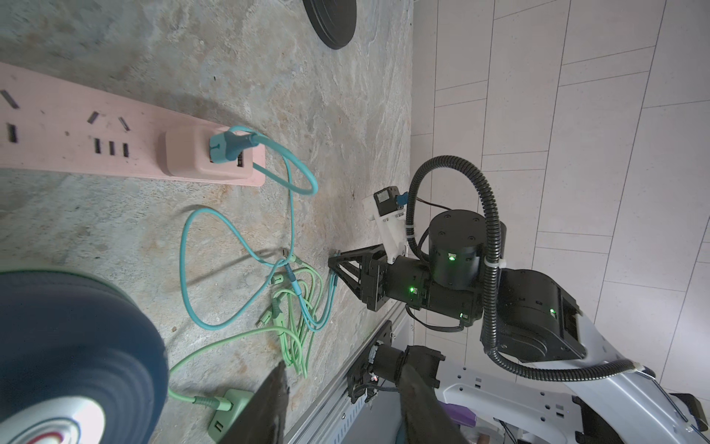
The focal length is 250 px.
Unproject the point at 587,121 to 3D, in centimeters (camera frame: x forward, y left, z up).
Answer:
(51.3, -50.4, 21.6)

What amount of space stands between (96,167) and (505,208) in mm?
729

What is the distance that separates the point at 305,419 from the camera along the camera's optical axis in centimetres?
36.5

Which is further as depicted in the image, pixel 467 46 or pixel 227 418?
pixel 467 46

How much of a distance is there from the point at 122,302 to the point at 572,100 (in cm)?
75.9

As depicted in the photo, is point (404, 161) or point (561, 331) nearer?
point (561, 331)

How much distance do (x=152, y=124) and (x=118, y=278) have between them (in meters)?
0.10

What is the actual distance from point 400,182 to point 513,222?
299 mm

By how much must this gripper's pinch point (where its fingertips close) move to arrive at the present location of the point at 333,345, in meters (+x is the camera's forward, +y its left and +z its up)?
(0.326, 0.018, -0.129)

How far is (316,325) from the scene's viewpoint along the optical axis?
0.35m

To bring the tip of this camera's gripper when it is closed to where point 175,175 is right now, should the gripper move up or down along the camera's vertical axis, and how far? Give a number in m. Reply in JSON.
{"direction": "up", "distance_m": 0.085}

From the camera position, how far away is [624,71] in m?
0.47

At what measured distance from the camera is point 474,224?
26.2cm

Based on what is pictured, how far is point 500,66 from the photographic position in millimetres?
564

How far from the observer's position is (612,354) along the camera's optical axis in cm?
26.5

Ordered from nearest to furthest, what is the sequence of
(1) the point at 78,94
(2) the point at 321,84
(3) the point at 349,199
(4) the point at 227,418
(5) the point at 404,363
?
(1) the point at 78,94
(4) the point at 227,418
(2) the point at 321,84
(3) the point at 349,199
(5) the point at 404,363

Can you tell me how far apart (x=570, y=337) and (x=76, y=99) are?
41.6 centimetres

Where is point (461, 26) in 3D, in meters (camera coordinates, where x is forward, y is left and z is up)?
(0.585, -0.278, 0.456)

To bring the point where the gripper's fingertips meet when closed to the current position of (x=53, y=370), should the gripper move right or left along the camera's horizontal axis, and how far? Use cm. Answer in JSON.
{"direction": "left", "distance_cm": 8.7}

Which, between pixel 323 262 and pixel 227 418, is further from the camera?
pixel 323 262

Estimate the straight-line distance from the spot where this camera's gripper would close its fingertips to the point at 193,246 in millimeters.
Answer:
180

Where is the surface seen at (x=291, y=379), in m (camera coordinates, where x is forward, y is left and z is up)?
(0.337, 0.071, -0.186)

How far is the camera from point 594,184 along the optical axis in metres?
0.53

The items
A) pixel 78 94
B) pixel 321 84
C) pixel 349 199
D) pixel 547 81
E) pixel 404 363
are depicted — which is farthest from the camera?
pixel 547 81

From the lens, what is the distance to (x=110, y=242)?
0.549ft

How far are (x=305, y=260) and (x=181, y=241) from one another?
0.16 meters

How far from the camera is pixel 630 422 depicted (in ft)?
0.85
